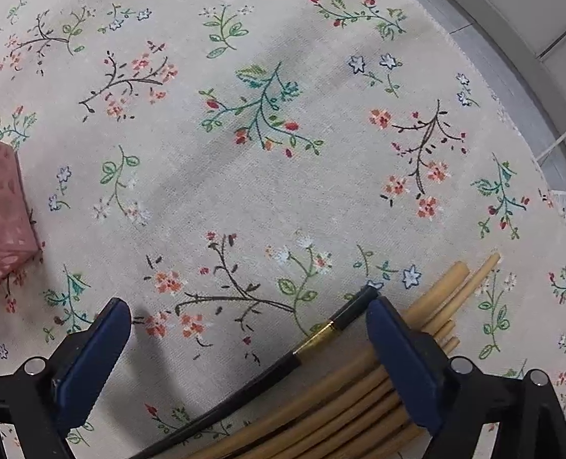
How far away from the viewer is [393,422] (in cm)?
11.7

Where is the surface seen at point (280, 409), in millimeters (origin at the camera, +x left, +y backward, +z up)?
(-1, -117, -76)

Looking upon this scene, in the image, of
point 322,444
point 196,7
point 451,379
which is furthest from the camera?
point 196,7

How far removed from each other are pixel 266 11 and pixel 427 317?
0.554 ft

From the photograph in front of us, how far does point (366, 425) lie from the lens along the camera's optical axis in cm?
11.6

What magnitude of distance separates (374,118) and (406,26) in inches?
2.62

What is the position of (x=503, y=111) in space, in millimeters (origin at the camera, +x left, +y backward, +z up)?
(-135, -143, 68)

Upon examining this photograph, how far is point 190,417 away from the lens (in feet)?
0.38

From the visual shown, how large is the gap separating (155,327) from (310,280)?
68mm

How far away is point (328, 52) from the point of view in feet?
0.44

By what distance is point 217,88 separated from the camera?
130 millimetres

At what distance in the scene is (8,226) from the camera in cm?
10.5

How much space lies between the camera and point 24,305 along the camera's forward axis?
11.9 centimetres

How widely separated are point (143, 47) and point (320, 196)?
123 millimetres

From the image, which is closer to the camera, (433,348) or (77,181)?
(433,348)

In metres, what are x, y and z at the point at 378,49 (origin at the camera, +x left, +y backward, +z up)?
(-0.051, -0.135, 0.091)

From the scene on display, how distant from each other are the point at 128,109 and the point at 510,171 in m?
0.20

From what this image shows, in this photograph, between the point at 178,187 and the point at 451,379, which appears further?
the point at 178,187

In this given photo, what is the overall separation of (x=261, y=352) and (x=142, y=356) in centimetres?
5.2

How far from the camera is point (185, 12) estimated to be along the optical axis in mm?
139

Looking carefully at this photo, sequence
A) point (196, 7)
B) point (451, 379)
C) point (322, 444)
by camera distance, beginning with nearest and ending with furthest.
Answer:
point (451, 379) < point (322, 444) < point (196, 7)

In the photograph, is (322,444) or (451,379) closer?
(451,379)

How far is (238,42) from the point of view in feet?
0.43
